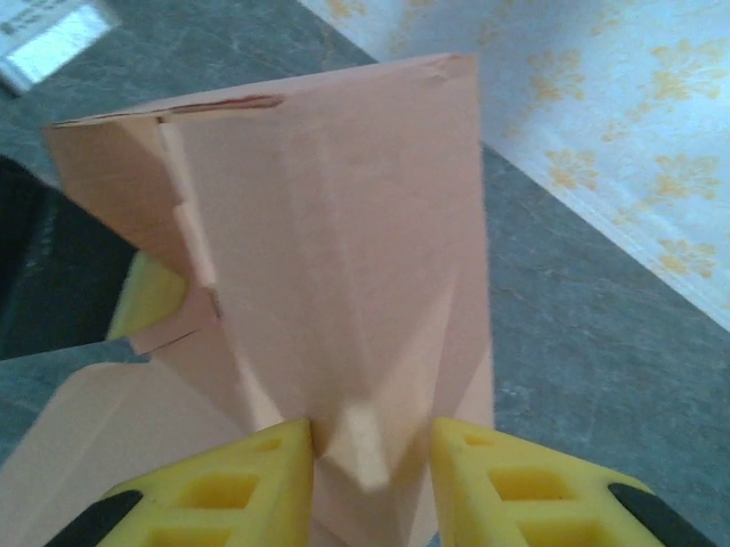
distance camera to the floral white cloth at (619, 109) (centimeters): 37.5
